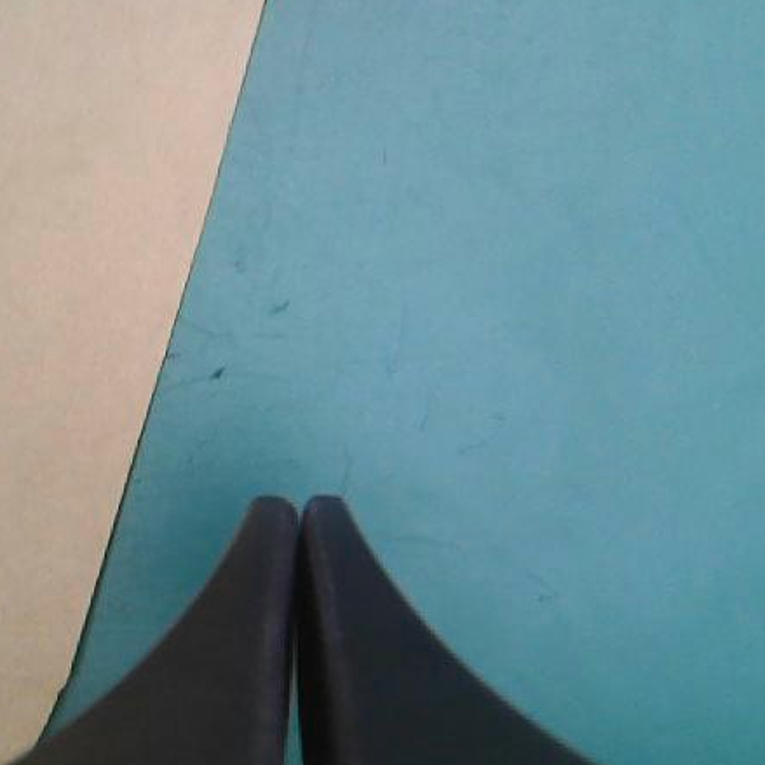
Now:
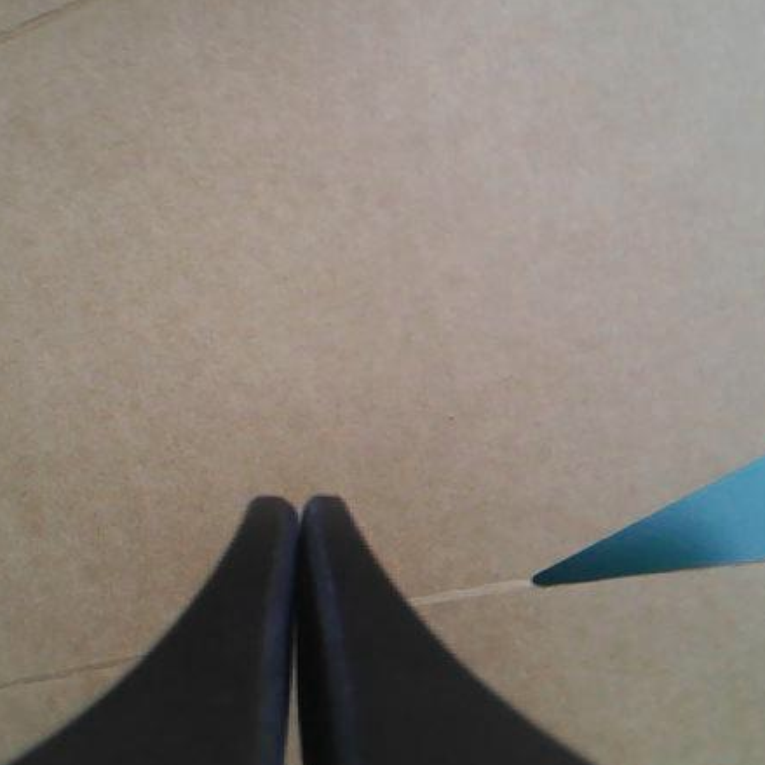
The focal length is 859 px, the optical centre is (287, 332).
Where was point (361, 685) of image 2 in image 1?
on the gripper
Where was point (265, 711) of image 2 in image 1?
on the gripper
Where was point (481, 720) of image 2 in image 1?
on the gripper
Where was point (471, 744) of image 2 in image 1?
on the gripper
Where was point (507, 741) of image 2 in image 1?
on the gripper
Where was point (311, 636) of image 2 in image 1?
on the gripper
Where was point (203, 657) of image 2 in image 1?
on the gripper
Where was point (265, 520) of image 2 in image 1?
on the gripper
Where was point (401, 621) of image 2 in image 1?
on the gripper
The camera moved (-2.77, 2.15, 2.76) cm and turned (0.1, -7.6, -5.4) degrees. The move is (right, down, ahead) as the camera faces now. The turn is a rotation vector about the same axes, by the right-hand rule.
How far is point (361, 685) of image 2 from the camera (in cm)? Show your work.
In image 1: it moves with the camera, so can't triangulate
Estimated depth: about 7.4 cm
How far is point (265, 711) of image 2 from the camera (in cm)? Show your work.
In image 1: it moves with the camera, so can't triangulate
Estimated depth: about 7.0 cm
